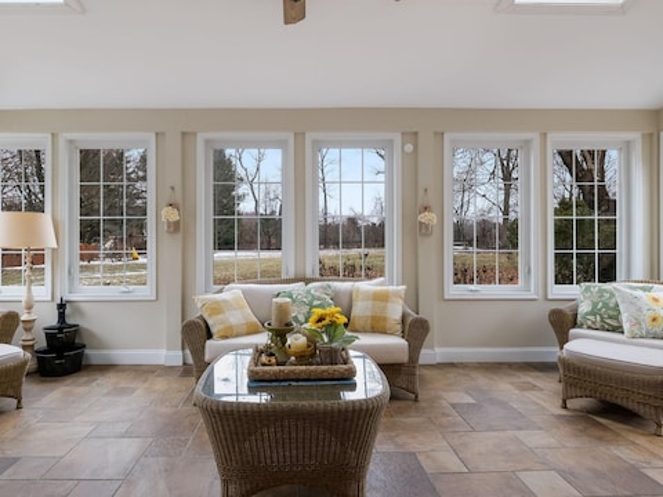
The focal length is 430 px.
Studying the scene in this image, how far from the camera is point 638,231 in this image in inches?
176

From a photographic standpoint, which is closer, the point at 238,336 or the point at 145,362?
the point at 238,336

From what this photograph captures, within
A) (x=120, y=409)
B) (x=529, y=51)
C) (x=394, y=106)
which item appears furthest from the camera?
(x=394, y=106)

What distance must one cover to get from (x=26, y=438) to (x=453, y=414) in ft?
9.01

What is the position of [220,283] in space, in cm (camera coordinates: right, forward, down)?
(-114, 430, 36)

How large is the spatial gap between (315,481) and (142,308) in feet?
9.28

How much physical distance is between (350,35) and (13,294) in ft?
13.0

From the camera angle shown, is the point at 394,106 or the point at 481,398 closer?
the point at 481,398

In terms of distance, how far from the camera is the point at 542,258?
443 cm

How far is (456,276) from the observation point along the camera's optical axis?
14.7 ft

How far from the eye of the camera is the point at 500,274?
4532 millimetres

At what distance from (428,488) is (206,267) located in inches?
114

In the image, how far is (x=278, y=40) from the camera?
3.26 m

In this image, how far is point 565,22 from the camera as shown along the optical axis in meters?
3.29

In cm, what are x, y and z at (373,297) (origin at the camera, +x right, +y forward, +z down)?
(35, 368, 42)

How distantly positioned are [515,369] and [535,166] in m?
1.97

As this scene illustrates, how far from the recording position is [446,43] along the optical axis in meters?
3.40

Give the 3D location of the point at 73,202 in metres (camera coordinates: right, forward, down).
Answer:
(-2.57, 4.09, -0.46)

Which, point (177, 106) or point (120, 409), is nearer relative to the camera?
point (120, 409)

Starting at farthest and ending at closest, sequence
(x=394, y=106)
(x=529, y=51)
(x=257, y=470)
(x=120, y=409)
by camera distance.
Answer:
(x=394, y=106)
(x=529, y=51)
(x=120, y=409)
(x=257, y=470)

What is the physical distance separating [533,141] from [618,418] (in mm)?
2588

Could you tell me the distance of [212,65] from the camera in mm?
3474

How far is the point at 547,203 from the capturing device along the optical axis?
441 centimetres
